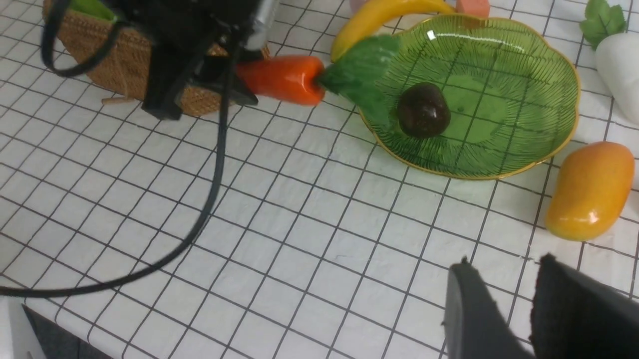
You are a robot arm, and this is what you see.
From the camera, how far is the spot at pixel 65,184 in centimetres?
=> ~58.2 centimeters
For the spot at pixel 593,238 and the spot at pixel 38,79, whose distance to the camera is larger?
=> the spot at pixel 38,79
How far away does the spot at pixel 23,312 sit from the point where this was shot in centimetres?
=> ~52.1 centimeters
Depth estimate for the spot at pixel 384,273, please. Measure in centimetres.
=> ~47.0 centimeters
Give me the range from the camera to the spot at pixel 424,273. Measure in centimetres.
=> ~46.5 centimeters
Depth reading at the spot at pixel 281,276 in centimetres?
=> ~48.2 centimeters
